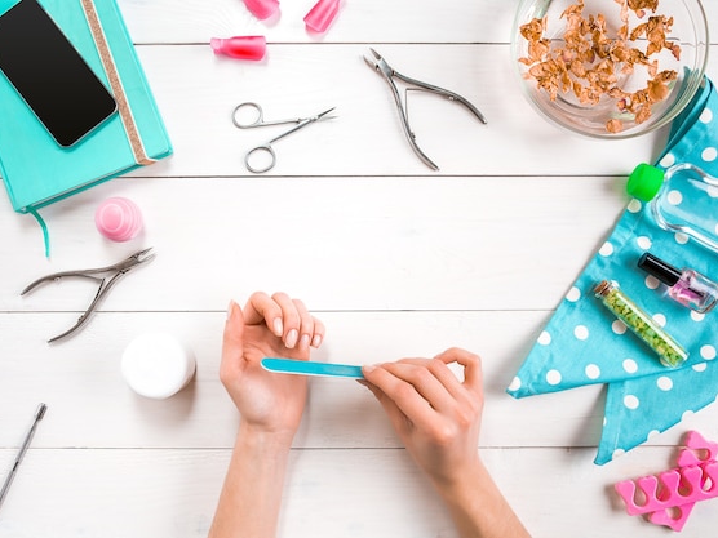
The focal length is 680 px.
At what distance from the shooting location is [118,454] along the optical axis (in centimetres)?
93

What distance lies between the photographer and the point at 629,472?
926 millimetres

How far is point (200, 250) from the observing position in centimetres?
93

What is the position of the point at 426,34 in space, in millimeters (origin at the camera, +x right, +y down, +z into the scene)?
(92, -319, 925)

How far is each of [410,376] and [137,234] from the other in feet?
1.38

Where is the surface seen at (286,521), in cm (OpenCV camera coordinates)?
(-10, 34, 92)

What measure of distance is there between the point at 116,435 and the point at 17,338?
191 mm

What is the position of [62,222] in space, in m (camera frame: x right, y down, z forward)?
(-0.41, -0.06, 0.93)

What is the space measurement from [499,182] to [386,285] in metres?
0.21

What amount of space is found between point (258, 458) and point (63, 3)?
0.66 metres

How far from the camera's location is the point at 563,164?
36.5 inches

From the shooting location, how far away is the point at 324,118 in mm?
922

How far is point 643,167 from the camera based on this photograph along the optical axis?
2.89ft

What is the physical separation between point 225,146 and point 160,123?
0.30 feet

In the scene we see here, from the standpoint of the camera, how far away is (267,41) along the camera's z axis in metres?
0.93

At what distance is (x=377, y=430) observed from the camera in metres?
0.92

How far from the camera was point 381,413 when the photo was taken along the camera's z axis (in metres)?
0.92

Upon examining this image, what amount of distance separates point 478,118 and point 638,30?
8.9 inches
